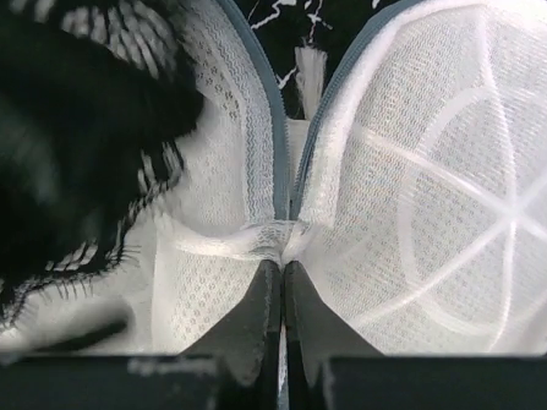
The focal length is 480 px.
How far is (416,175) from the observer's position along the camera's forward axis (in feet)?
0.61

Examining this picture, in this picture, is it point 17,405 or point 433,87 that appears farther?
point 433,87

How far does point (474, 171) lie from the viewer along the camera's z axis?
192 mm

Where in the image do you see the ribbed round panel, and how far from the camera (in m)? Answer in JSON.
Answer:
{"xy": [480, 181], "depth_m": 0.193}

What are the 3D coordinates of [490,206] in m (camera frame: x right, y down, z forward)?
(0.089, 0.001, 0.194)

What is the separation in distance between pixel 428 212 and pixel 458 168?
2.1 centimetres

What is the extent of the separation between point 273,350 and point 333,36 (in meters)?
0.17

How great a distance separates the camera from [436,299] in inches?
7.62

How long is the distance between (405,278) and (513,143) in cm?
7.1

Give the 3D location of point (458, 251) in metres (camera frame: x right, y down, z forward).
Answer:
(0.076, 0.019, 0.194)

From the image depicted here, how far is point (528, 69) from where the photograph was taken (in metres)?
0.19

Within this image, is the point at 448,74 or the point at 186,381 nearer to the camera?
the point at 186,381

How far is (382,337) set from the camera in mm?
188

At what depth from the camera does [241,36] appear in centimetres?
20.9

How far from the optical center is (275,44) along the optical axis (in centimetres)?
21.5

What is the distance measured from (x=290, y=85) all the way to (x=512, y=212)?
0.11 metres

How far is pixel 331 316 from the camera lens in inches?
3.92

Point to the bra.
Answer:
(3, 157)

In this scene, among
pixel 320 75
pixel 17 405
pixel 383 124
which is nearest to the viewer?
pixel 17 405
